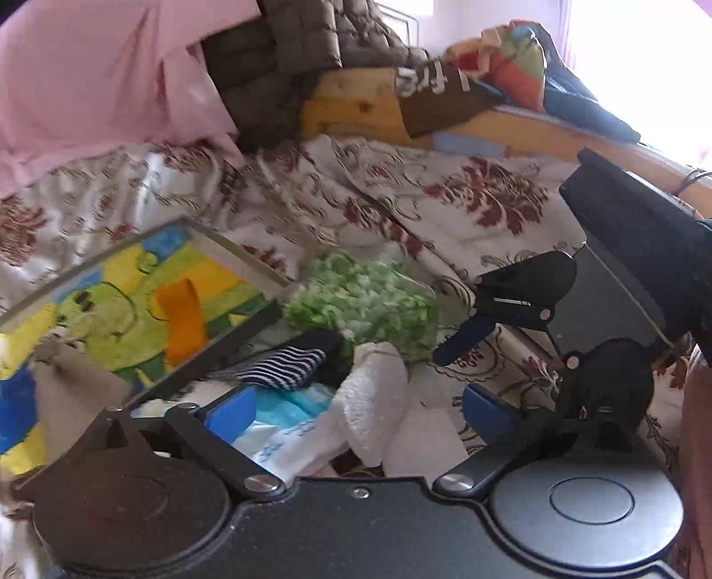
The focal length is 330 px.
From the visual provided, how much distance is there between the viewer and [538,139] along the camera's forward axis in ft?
1.457

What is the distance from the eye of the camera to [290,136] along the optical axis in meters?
0.701

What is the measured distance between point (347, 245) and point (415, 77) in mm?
388

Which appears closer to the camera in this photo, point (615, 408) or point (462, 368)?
point (615, 408)

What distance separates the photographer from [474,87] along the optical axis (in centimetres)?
45.8

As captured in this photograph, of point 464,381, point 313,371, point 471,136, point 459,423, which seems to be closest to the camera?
point 313,371

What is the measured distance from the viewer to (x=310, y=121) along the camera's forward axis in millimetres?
682

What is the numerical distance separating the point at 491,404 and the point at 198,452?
9.9cm

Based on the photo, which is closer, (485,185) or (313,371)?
(313,371)

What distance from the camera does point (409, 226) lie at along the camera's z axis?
0.417 metres

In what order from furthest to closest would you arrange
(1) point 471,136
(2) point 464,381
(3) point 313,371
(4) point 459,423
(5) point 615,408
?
(1) point 471,136 → (2) point 464,381 → (4) point 459,423 → (3) point 313,371 → (5) point 615,408

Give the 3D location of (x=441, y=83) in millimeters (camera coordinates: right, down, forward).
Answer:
(143, -392, 476)

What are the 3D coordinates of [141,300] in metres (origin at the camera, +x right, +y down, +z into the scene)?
(-0.268, -0.008, 0.346)

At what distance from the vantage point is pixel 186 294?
30.5 cm

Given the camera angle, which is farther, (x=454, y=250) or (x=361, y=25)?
(x=361, y=25)

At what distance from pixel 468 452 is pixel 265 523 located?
8.96 inches

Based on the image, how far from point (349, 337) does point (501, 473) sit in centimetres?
20.6

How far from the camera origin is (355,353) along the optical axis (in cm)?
22.2

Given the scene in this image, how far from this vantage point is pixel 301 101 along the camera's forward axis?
0.659 metres

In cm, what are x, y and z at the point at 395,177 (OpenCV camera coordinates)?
(5.5, -20.1, 49.0)

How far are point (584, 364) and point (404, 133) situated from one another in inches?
21.75

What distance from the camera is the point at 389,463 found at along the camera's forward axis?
21.7cm

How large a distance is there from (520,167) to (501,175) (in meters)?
0.089
